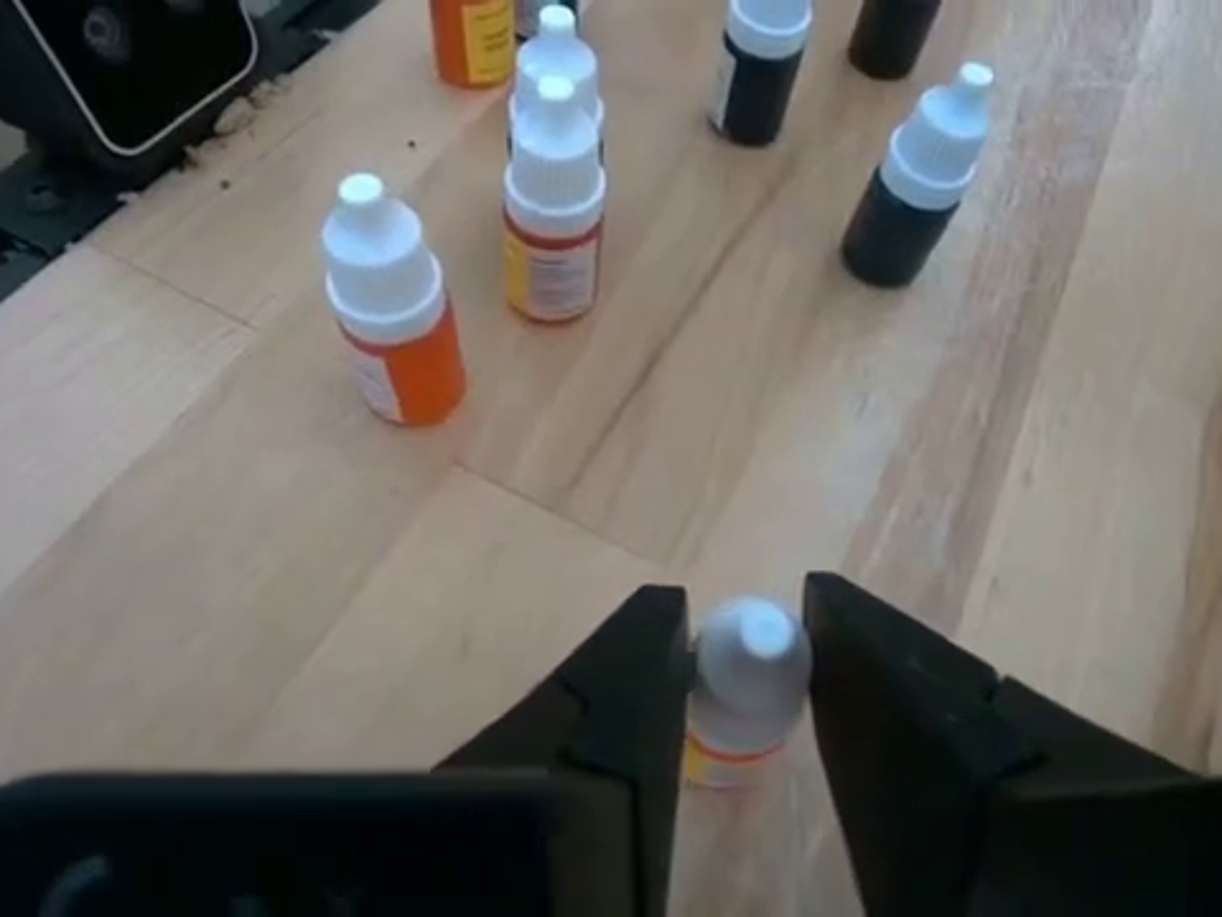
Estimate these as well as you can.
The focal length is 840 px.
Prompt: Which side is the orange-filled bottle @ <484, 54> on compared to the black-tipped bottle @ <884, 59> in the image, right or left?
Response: left

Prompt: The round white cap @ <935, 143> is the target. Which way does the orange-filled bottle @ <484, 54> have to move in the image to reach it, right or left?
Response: right

